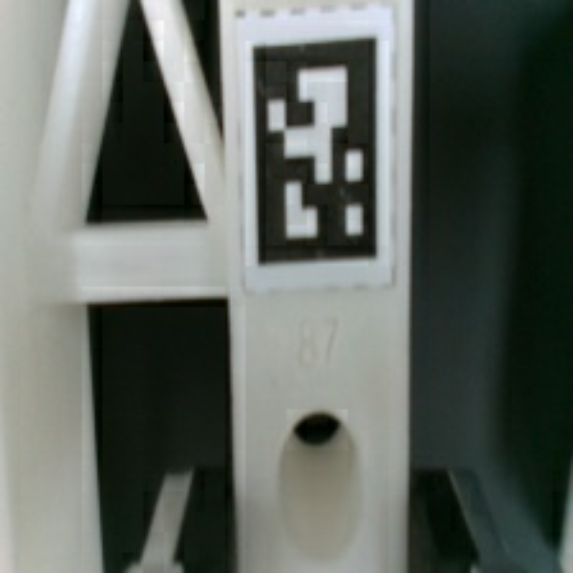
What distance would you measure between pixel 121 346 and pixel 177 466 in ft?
0.086

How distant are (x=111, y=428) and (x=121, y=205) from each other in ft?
0.125

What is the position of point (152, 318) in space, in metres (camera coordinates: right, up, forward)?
(-0.041, -0.006, 0.119)

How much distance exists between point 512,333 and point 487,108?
0.122 ft

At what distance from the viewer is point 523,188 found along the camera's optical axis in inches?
4.49

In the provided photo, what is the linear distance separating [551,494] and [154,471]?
12.0 centimetres

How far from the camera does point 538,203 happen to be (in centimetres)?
11.4

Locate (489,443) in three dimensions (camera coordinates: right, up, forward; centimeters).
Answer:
(5.9, -2.7, 12.1)

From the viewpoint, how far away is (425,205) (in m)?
0.115

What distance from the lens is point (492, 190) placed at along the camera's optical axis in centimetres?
11.4

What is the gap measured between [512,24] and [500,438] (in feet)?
0.218

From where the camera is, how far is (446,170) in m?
0.114

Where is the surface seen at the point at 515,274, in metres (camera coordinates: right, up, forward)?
(0.064, 0.001, 0.116)

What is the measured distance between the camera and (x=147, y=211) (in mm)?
115

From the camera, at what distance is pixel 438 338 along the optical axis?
0.118 metres

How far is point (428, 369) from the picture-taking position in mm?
119

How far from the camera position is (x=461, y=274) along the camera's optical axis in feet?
0.383
